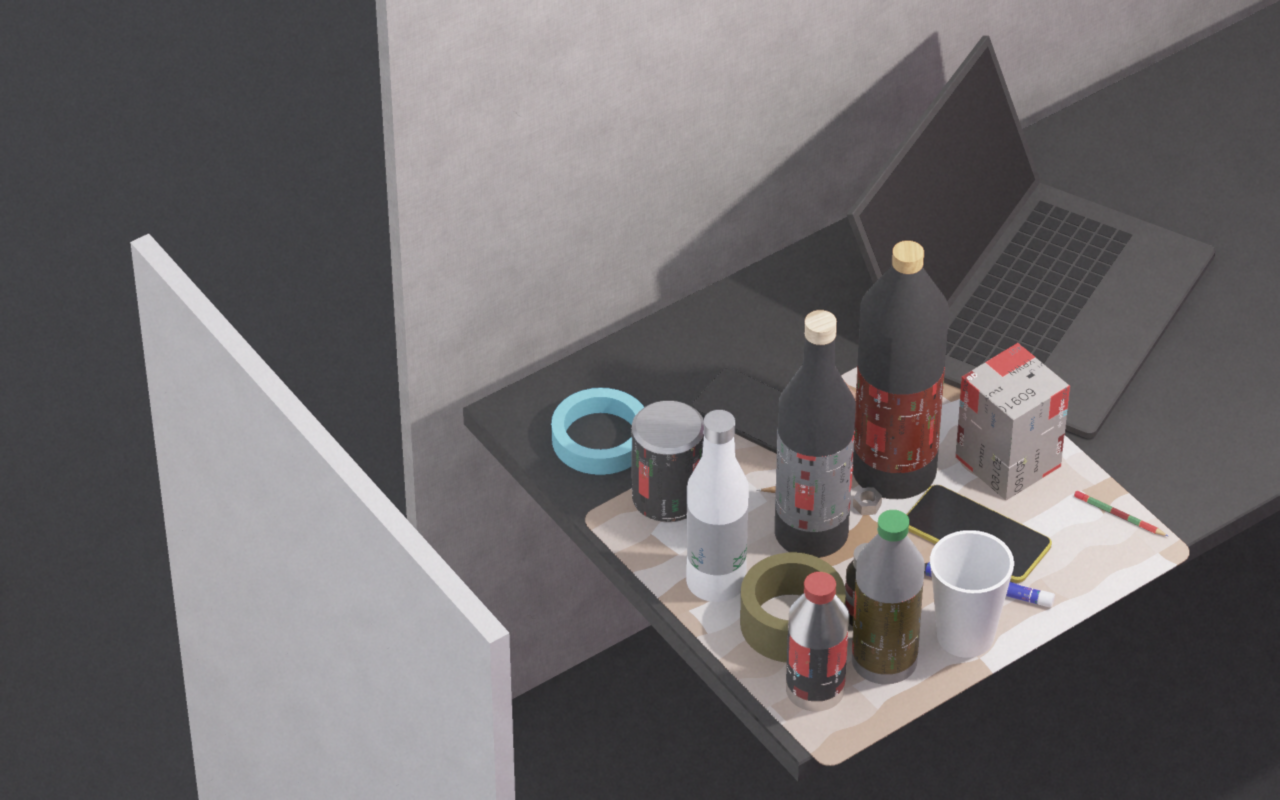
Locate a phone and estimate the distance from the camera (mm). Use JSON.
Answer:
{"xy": [971, 515], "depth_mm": 4240}

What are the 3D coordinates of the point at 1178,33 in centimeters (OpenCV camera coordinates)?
(63.5, -43.2, 490.2)

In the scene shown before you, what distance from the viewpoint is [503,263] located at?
173.53 inches

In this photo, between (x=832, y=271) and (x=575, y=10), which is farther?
(x=832, y=271)

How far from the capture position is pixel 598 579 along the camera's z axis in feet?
15.99

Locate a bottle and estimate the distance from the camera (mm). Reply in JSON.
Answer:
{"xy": [817, 646], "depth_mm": 4001}

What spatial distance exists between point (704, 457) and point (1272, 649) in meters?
1.18

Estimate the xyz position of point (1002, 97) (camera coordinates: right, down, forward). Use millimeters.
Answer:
(393, -328, 4505)

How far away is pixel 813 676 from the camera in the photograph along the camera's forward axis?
13.233 ft

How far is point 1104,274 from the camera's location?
447.8 cm

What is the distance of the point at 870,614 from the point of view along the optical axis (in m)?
4.03

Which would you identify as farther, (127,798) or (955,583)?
(127,798)

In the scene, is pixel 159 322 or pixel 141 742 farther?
pixel 141 742

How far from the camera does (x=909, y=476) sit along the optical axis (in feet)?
13.93

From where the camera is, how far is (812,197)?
15.308ft

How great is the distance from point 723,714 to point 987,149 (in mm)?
811

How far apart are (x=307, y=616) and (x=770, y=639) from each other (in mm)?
469

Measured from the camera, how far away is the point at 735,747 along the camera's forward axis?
4866 millimetres

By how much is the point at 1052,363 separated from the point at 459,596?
998 mm
